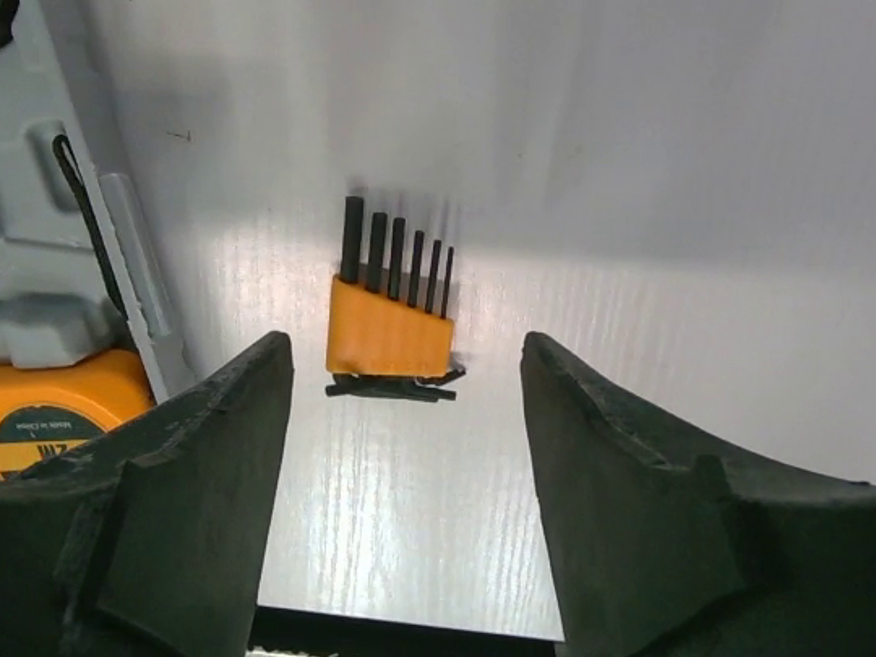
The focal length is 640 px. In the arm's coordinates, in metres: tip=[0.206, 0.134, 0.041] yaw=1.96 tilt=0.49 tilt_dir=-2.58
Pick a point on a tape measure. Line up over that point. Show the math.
Tape measure: pixel (20, 417)
Where the gripper would land: (413, 291)
Offset right in the image: about -0.109 m
Offset up in the image: about -0.034 m
Image right, in the arm's axes = (cos(yaw), sin(yaw)) = (cos(1.96), sin(1.96)) = (-0.379, 0.925)
Image up, in the arm's axes = (-sin(yaw), cos(yaw)) = (-0.925, -0.379)
Move = offset right * image right + offset up * image up = -0.109 * (-0.379, 0.925) + (-0.034) * (-0.925, -0.379) = (0.073, -0.088) m
Goal = tip + move = (0.206, 0.134) + (0.073, -0.088) = (0.279, 0.046) m
Length of the move = sqrt(0.073^2 + (-0.088)^2) = 0.114 m
Lined up before moving (within 0.02 m)? 0.114 >= 0.02, so no
